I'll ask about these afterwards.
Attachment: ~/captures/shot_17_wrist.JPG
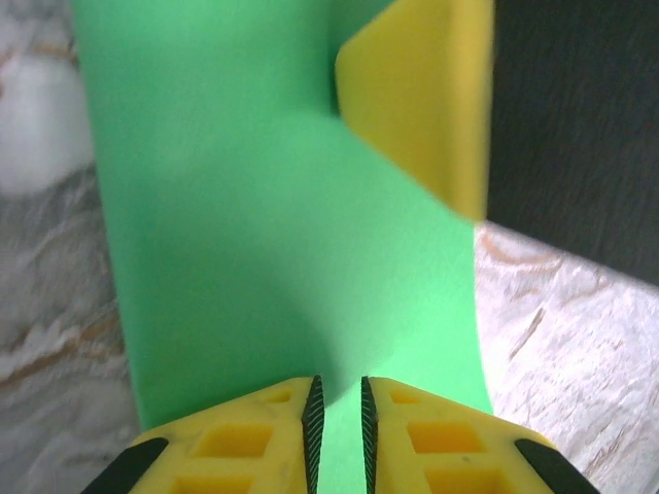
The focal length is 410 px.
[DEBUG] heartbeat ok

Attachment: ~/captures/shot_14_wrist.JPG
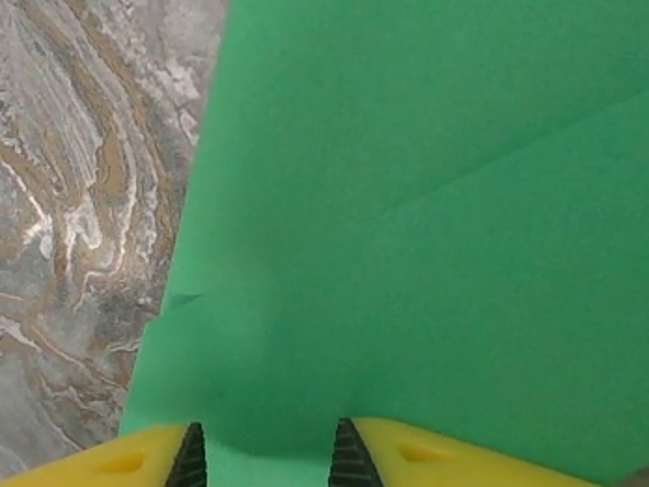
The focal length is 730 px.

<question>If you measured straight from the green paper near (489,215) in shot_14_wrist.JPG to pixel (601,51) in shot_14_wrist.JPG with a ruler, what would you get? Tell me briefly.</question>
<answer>0.020 m</answer>
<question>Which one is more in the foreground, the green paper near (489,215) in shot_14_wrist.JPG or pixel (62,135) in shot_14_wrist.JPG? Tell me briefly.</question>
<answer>The green paper near (489,215) in shot_14_wrist.JPG is nearer.</answer>
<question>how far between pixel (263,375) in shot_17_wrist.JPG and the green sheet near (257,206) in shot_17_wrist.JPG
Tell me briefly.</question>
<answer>0.036 m</answer>
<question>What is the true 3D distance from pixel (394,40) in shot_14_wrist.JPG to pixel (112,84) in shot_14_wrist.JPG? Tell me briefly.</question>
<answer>Roughly 0.046 m in a straight line.</answer>
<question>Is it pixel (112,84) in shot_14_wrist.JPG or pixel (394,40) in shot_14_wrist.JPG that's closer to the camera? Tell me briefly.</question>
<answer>Pixel (394,40) in shot_14_wrist.JPG, I think.</answer>
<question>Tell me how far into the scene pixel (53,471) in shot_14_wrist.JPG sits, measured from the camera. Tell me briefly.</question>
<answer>About 0.076 m.</answer>
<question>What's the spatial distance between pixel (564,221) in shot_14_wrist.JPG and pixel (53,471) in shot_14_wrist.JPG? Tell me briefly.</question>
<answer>About 0.059 m.</answer>
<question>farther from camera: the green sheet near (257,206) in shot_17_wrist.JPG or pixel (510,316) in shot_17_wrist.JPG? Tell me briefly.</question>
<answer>Looks like pixel (510,316) in shot_17_wrist.JPG.</answer>
